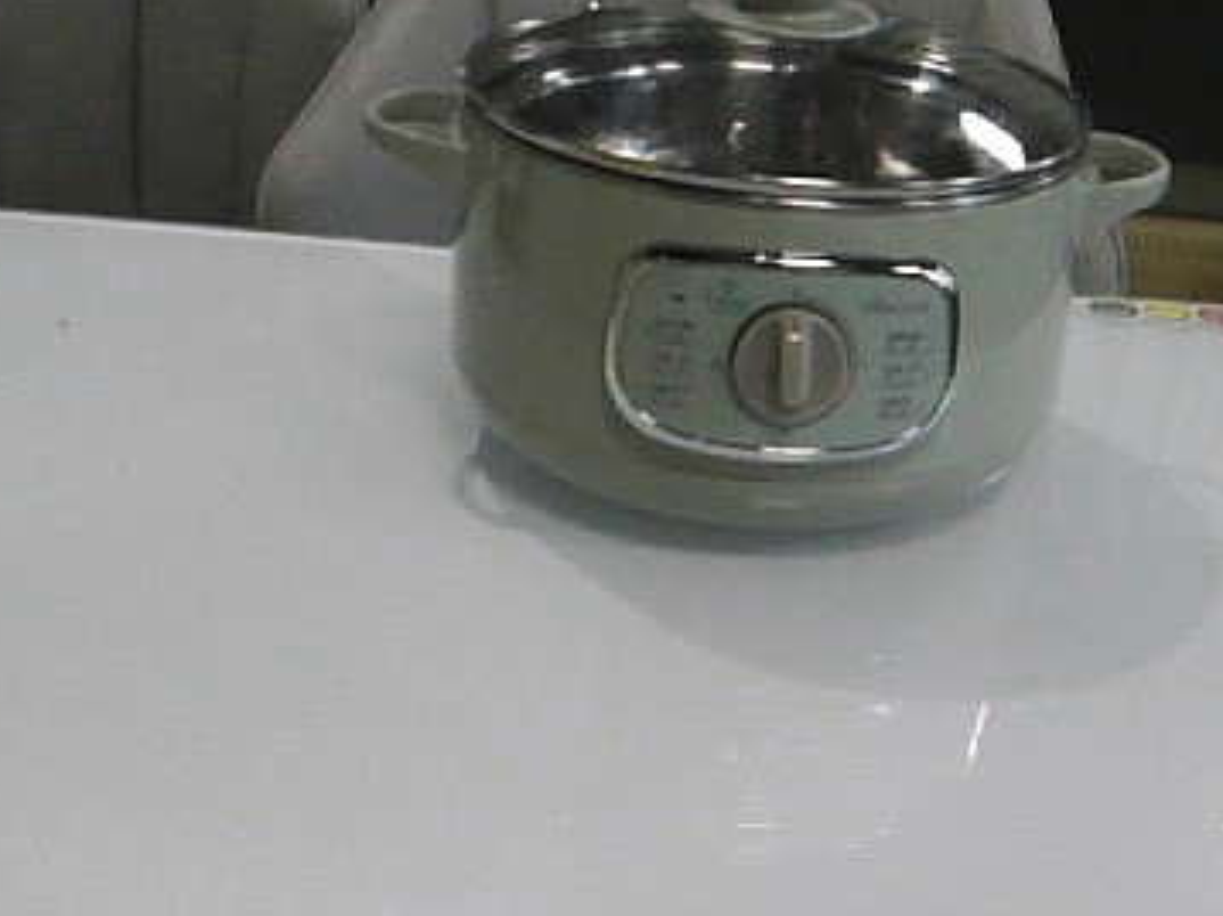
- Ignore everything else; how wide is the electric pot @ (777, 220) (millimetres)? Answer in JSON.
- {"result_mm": 254}
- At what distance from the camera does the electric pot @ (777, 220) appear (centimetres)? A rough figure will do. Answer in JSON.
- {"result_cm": 55}
